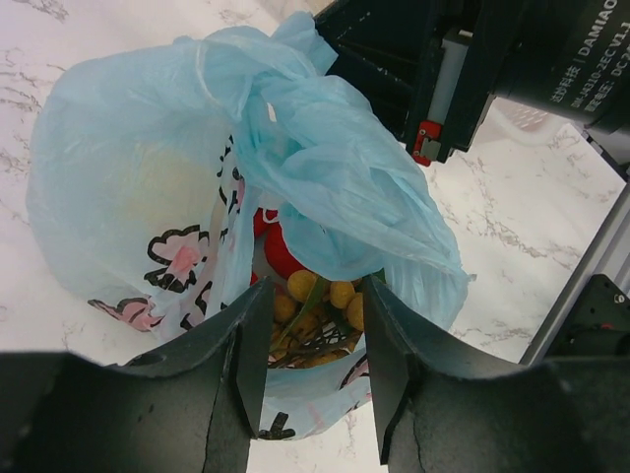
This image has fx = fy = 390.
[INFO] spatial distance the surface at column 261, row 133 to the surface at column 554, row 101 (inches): 4
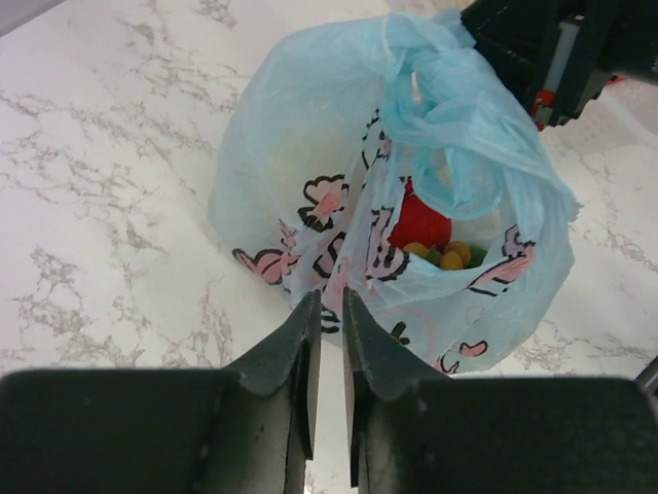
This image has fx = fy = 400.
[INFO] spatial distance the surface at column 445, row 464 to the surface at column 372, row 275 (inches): 6
